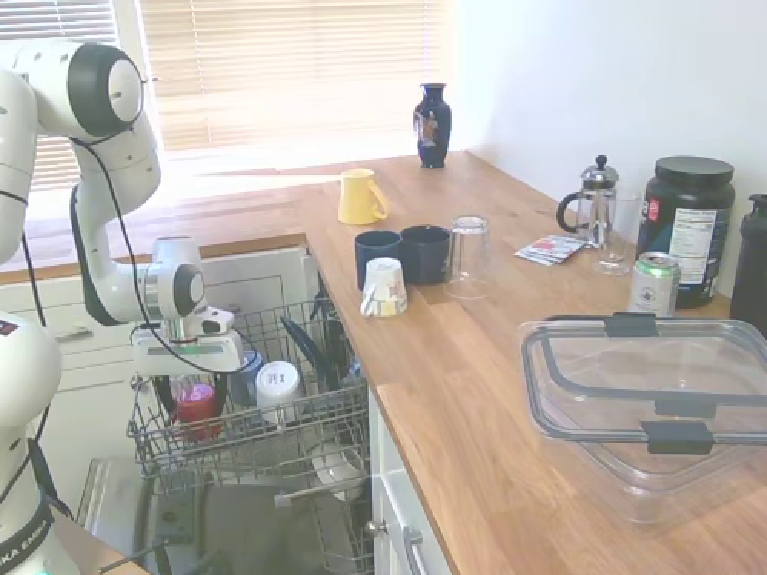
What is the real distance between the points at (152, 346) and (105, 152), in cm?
43.8
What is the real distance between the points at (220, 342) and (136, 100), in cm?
52.4
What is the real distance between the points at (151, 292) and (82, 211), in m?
0.17
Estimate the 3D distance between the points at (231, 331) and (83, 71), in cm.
57.1
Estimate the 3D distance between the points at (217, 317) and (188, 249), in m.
0.13
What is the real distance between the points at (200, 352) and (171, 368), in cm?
6.4
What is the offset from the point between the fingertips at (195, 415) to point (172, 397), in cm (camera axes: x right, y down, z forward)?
-4.2, -3.6, -0.4
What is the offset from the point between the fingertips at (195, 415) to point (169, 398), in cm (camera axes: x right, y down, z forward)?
-4.5, -3.5, -1.5
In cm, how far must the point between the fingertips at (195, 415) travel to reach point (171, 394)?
6.2
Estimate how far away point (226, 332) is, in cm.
108.3
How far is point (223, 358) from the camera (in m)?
1.09
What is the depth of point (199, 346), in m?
1.09
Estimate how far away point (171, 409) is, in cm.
112.8
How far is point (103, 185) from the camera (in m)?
0.82
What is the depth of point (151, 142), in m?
0.82
